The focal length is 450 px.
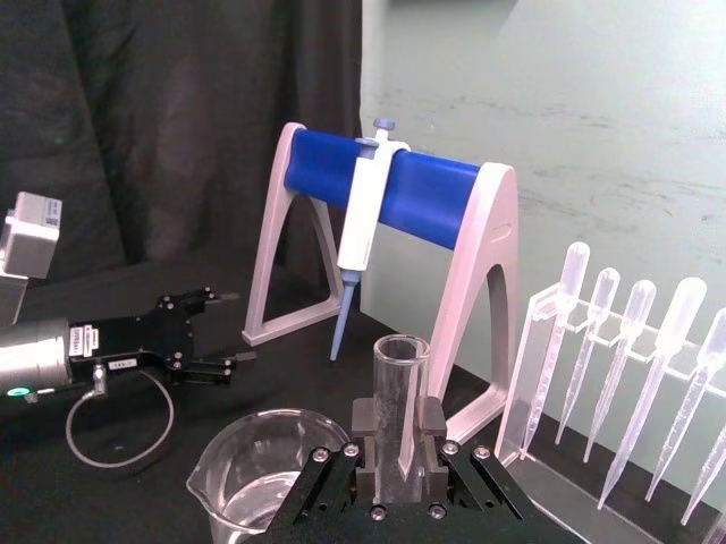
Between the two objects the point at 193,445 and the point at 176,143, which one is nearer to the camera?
the point at 193,445

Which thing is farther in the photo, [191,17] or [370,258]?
[370,258]

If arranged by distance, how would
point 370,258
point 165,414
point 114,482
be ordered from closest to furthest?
point 114,482
point 165,414
point 370,258

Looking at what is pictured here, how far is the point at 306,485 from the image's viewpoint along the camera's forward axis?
0.407 ft

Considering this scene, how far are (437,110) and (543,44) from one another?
0.706ft

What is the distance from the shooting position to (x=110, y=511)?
0.370m

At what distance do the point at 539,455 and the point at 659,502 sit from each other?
0.100 meters

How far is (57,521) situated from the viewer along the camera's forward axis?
36.1 centimetres

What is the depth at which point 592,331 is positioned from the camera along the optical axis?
31.8 cm

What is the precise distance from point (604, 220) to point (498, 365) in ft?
1.122

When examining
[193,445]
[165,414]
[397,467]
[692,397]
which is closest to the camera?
[397,467]

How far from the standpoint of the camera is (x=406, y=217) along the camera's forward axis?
1.319 feet

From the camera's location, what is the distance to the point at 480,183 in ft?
1.115

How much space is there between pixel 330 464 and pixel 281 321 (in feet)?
1.681

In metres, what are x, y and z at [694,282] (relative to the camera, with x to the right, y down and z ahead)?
(0.204, 0.006, 0.271)

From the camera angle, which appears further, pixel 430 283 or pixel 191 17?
pixel 430 283

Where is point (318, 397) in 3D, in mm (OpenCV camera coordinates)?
(-51, 144, 517)

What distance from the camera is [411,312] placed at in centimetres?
103.7

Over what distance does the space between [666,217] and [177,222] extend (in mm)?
795

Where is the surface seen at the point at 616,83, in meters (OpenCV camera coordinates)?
(0.347, -0.259, 0.603)

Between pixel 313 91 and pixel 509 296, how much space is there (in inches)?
25.28

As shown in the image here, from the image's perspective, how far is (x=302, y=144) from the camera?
0.509 m

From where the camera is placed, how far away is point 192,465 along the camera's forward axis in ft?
1.367
